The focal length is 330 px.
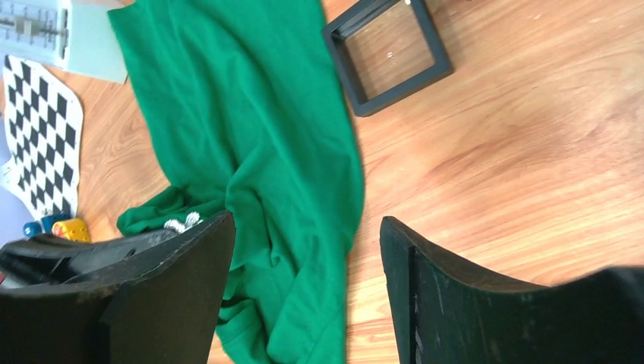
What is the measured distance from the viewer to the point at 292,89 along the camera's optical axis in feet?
0.90

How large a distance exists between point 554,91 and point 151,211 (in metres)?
0.34

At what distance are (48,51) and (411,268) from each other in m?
0.46

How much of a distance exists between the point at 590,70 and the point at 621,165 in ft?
0.17

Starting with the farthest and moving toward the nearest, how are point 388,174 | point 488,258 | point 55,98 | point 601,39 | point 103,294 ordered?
point 55,98 > point 388,174 > point 488,258 > point 601,39 > point 103,294

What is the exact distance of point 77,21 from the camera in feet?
1.16

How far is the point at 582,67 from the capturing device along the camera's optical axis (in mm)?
175

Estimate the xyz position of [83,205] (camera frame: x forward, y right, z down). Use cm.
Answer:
(56.0, -40.9, 4.4)

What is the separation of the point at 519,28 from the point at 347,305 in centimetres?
23.9

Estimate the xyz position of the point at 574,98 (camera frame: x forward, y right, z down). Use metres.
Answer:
(0.179, 0.142, -0.045)

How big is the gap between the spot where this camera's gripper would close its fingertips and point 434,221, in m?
0.12

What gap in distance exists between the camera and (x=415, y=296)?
91 mm

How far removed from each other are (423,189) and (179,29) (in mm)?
287

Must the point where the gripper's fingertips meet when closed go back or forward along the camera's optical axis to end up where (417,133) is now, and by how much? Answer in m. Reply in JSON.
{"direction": "forward", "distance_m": 0.079}

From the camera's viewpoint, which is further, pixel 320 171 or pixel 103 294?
pixel 320 171

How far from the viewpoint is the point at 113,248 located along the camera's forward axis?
0.27 meters

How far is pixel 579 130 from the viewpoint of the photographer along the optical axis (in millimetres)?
179

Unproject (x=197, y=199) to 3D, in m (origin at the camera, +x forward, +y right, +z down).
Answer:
(0.351, -0.130, 0.021)

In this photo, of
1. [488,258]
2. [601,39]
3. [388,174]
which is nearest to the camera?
[601,39]

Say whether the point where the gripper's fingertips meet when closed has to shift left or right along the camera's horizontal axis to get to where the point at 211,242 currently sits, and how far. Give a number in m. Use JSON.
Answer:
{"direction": "left", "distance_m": 0.033}

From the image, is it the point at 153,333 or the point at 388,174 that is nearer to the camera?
the point at 153,333

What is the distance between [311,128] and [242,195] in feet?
0.32

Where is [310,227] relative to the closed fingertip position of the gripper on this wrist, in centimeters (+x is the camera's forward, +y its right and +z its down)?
(14.0, -0.2, 2.4)

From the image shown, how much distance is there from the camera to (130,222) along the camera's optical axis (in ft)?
1.01

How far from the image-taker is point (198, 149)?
13.70 inches

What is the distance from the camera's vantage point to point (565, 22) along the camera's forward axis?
0.18 m

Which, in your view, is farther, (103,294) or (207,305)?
(207,305)
